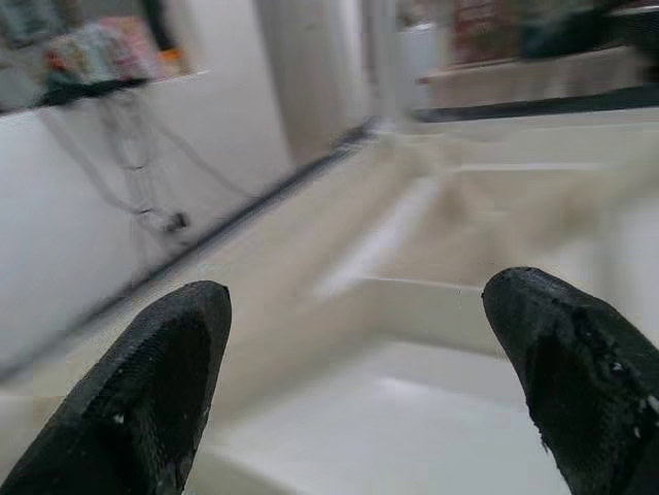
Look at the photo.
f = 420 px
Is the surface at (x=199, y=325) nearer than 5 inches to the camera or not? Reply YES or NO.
YES

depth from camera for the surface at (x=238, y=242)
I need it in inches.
12.4 inches

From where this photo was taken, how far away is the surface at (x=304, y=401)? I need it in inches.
7.4 inches

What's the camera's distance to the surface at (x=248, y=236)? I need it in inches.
12.6 inches

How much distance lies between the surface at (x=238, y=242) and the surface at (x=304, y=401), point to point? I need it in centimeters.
15.6 centimeters

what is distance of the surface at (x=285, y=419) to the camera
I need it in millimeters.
180 millimeters

